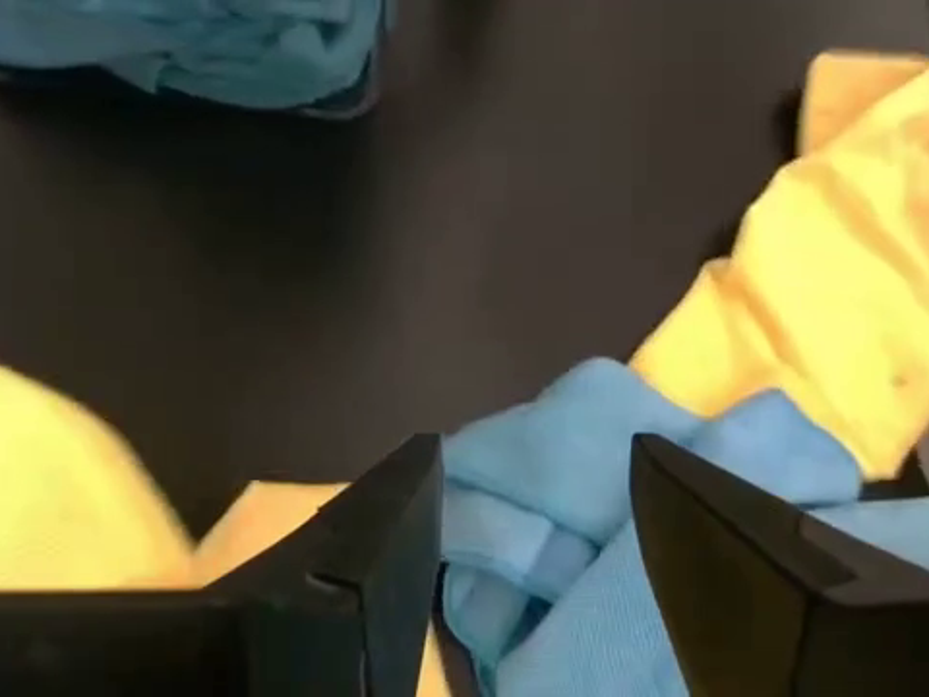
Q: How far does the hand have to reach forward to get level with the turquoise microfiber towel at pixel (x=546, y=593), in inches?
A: 4.1 in.
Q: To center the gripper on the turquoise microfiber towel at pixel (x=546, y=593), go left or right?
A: Right.
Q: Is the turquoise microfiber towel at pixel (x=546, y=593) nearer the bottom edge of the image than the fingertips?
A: Yep.
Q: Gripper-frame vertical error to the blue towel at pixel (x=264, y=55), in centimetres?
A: Up: 8.4 cm.
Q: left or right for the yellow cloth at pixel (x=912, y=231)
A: Right.
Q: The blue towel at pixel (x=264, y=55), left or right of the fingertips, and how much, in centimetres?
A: Left: 11.2 cm.
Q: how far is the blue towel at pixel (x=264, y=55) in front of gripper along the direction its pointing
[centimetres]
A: 22.7 cm.
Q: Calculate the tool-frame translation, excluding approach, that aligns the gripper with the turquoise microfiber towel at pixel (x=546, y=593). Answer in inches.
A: Right: 0.6 in, then down: 4.8 in.
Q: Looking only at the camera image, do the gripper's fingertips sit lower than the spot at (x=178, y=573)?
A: Nope.
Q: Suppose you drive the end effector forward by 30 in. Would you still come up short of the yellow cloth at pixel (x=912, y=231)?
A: Nope.
